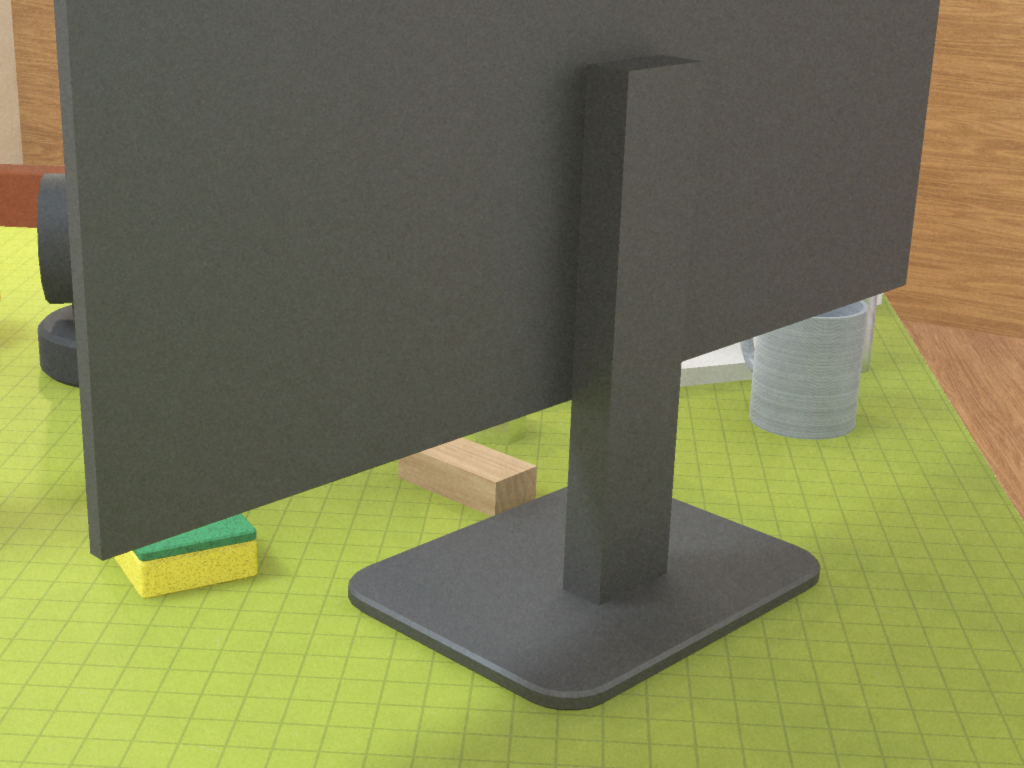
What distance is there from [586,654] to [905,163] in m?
0.395

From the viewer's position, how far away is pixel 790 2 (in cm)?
82.7

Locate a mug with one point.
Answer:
(808,374)

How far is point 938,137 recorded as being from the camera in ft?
13.739

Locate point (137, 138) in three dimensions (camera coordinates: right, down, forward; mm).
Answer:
(-134, -88, 559)

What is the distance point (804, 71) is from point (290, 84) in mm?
355

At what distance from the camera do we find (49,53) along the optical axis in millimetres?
5460

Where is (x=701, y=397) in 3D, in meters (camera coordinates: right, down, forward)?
(0.136, 0.010, 1.122)

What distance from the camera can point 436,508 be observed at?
0.926 metres

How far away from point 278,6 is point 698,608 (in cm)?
37.7

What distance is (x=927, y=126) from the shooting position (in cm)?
419.2

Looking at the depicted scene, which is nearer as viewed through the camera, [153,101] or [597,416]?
[153,101]

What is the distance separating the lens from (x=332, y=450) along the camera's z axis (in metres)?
0.668

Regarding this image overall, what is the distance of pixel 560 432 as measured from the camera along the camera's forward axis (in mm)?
1049

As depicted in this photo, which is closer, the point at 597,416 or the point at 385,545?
the point at 597,416

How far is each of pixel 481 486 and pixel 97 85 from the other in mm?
429

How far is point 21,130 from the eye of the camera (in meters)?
5.620

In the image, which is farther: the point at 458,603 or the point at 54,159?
the point at 54,159
